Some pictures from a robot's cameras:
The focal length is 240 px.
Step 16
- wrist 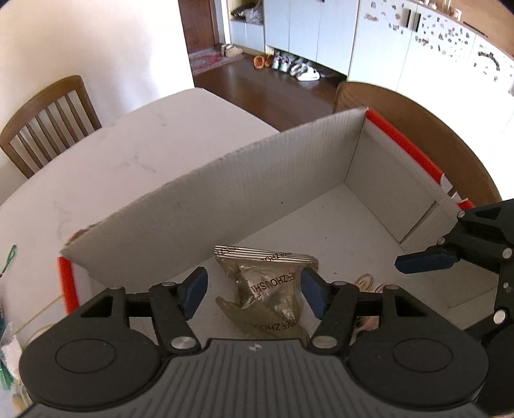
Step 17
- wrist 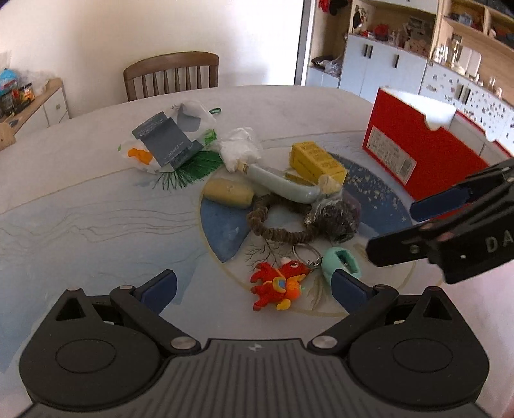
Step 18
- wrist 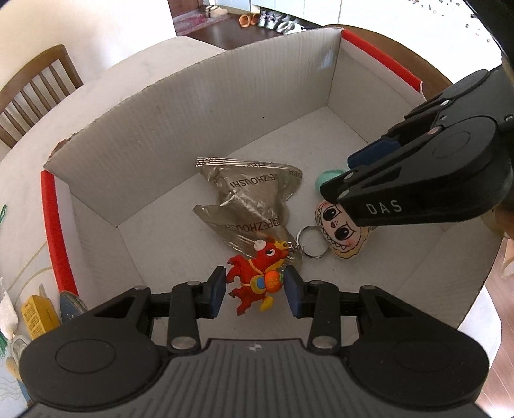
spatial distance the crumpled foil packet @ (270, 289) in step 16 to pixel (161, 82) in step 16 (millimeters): 1193
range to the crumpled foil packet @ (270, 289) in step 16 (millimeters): 173
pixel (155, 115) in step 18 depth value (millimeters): 153
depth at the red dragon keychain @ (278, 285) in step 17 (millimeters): 166
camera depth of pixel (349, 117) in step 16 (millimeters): 188
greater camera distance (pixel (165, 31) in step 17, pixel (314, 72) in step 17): pixel (314, 72) in step 17
